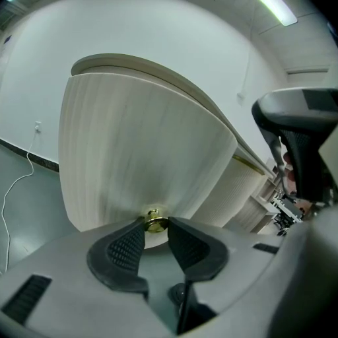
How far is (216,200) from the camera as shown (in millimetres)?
626

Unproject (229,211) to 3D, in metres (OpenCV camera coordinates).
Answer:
(0.426, 0.293, 0.626)

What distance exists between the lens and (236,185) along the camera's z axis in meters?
0.57

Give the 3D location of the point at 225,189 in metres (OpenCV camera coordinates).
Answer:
(0.361, 0.131, 0.599)

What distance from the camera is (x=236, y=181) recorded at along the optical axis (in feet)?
1.85

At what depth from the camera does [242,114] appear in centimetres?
84.6

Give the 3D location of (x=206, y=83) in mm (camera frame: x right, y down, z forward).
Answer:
(337, -705, 668)

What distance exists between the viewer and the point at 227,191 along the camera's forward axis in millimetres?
594

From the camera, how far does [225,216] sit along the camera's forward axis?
63.9 centimetres

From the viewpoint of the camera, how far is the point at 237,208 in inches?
24.45

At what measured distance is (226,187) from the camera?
0.59 m

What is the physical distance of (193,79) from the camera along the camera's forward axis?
0.64 metres
